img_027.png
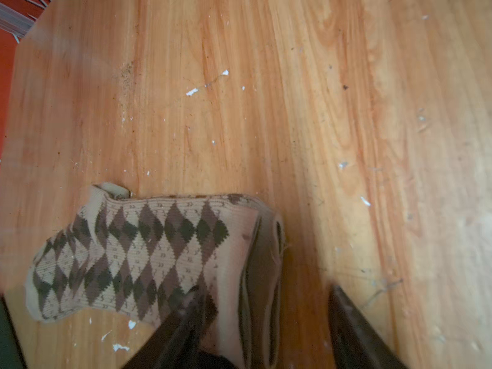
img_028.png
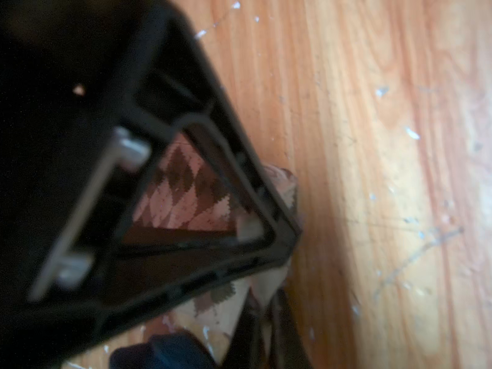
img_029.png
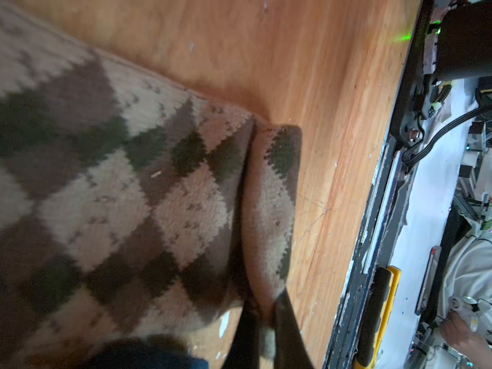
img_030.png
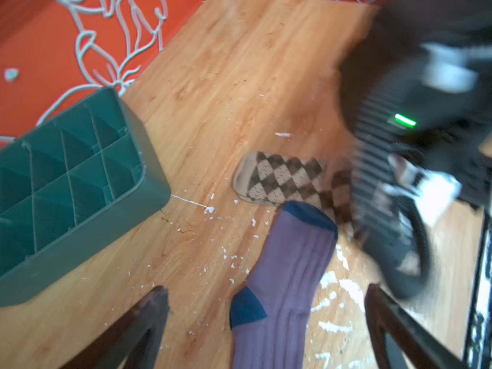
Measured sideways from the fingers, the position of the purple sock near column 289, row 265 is 4 cm right.
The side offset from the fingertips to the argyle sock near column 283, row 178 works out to 4 cm right.
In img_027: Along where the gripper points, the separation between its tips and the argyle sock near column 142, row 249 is 5 cm.
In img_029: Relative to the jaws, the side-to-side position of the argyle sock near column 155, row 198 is 4 cm left.
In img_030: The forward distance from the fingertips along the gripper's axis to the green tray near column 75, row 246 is 16 cm.
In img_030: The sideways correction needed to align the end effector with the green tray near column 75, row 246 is 26 cm left.
